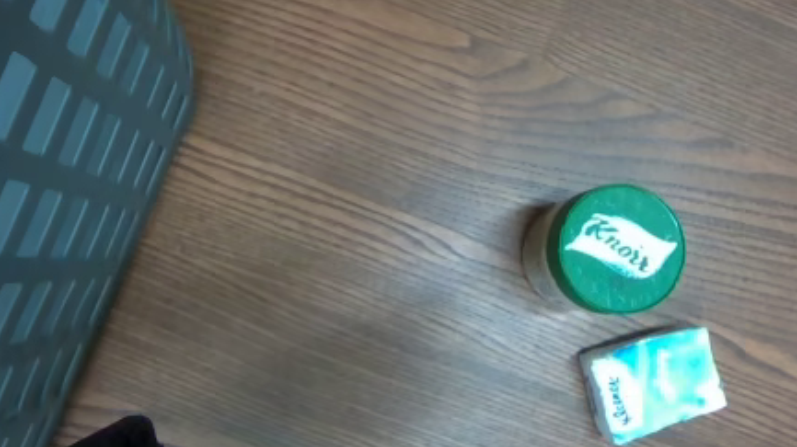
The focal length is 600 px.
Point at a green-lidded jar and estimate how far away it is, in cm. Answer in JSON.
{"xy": [604, 251], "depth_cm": 29.4}
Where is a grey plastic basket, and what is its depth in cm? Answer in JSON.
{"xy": [28, 63], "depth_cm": 17.9}
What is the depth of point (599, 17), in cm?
39.4
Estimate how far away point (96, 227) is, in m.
0.27
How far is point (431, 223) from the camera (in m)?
0.37
